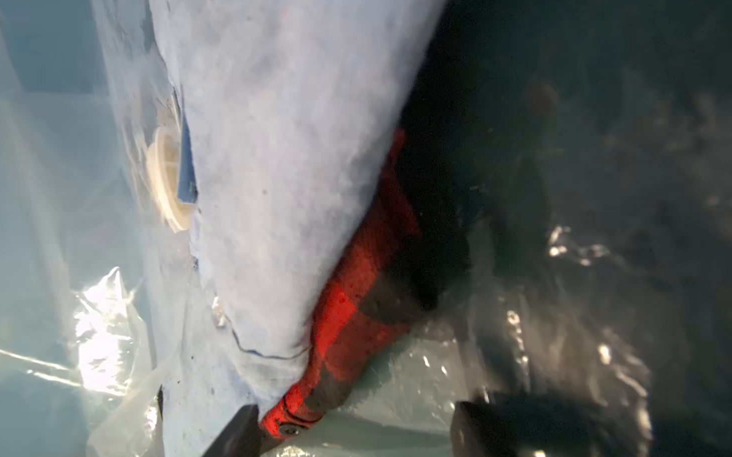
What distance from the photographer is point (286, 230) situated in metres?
0.083

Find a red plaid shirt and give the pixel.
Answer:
(352, 319)

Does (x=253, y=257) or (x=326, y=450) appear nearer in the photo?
(x=253, y=257)

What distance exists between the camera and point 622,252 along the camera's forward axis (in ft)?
0.208

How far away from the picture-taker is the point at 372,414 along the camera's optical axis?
12.4 centimetres

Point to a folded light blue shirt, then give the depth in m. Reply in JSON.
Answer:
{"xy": [285, 164], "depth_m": 0.077}

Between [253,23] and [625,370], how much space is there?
10.1 centimetres

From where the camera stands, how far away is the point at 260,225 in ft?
0.299

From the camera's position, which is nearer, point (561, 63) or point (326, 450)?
point (561, 63)

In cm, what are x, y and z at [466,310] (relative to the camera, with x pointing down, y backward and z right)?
(2.0, -8.9, 2.6)

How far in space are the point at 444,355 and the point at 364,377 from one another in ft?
0.137

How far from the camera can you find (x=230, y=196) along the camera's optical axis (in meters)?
0.102

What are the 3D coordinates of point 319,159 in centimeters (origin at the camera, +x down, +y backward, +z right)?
(-1.3, -7.0, -1.0)

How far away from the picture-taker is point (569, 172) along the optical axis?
2.71 inches

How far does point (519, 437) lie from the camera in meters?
0.080

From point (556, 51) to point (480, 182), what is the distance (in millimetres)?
28

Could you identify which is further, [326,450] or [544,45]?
[326,450]

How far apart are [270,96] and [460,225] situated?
0.180 ft

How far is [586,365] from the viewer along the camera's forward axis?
0.226ft
